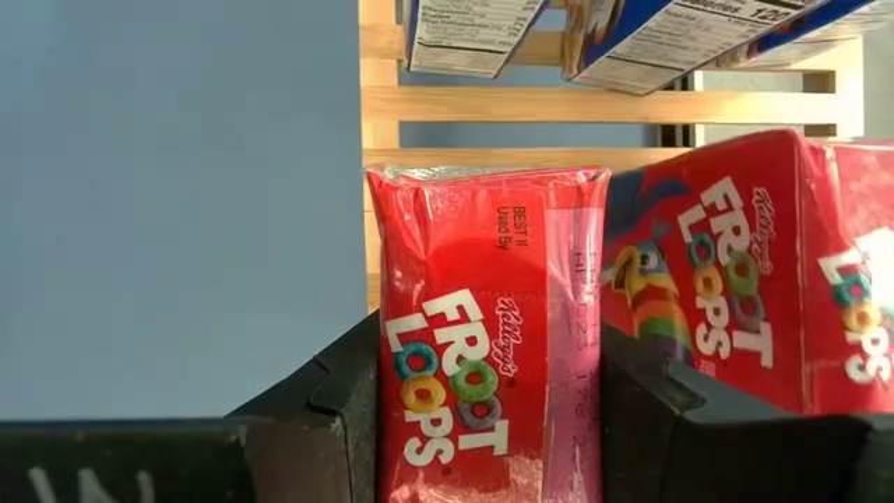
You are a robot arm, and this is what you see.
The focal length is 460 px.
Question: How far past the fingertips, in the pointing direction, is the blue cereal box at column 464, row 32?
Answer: That'd be 7.3 centimetres.

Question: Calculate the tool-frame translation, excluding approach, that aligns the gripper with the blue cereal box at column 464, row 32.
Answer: Move 0.4 centimetres left and 7.0 centimetres up.

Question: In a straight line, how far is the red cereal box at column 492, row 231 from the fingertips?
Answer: It measures 3.7 centimetres.

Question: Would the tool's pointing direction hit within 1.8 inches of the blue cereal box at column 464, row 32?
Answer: nope

